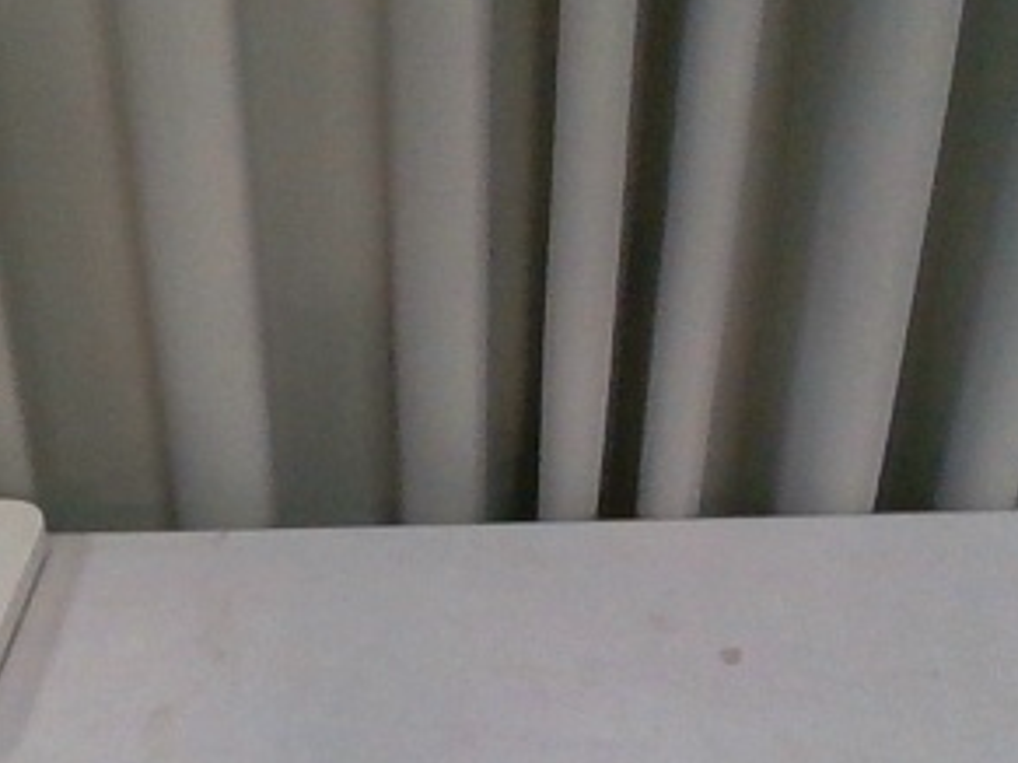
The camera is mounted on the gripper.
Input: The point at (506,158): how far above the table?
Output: Roughly 16.5 cm
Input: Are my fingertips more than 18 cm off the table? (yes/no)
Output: Yes
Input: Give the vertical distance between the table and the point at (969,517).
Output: Roughly 0.0 cm
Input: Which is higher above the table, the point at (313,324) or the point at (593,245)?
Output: The point at (593,245)
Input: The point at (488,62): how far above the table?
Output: Roughly 20.8 cm
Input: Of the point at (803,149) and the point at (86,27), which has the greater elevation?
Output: The point at (86,27)
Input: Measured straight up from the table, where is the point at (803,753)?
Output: Roughly 0.0 cm
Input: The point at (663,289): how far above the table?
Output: Roughly 11.0 cm
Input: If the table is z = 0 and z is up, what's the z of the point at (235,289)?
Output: Roughly 11.3 cm
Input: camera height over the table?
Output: Roughly 33.0 cm
